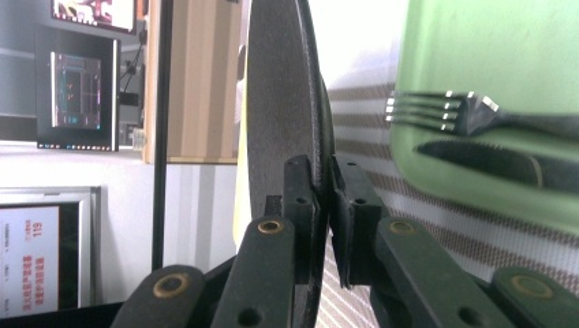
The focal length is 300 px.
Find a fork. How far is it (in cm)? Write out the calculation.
Pixel: (471, 115)
Edges: (481, 133), (483, 96)
Size in the image = sqrt((483 - 481)^2 + (133 - 96)^2) = 37 px
Actual size ≈ 2.0 cm
Distance from the camera = focal length * actual size / size in the image = 300 * 2.0 / 37 = 16.2 cm
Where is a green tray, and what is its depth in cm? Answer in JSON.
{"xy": [492, 40], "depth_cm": 15.4}
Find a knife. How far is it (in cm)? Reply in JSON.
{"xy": [499, 163], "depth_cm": 15.0}
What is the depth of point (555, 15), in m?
0.132
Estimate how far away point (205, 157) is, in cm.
148.9
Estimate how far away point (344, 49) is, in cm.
27.0
